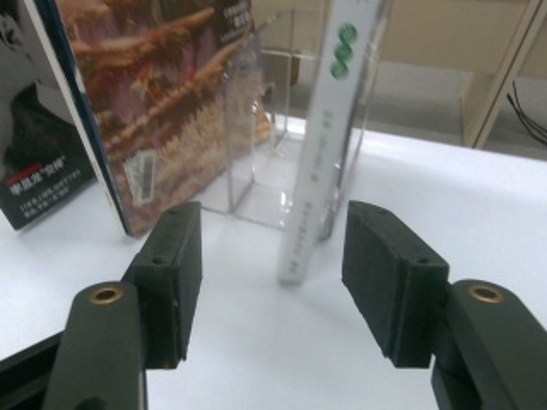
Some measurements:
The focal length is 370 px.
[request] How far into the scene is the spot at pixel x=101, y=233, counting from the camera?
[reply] Approximately 11.1 inches.
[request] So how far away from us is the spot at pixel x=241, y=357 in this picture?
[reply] Approximately 8.4 inches.
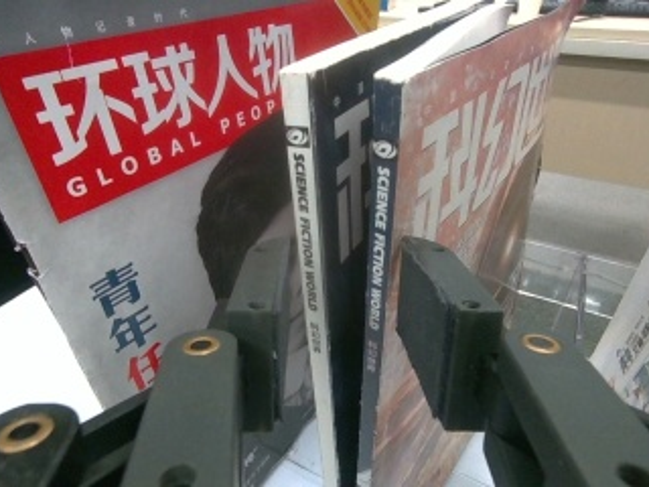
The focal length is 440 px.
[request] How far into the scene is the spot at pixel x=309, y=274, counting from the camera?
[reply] Approximately 3.9 inches.
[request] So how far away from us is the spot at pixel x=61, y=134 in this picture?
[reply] Approximately 5.1 inches.
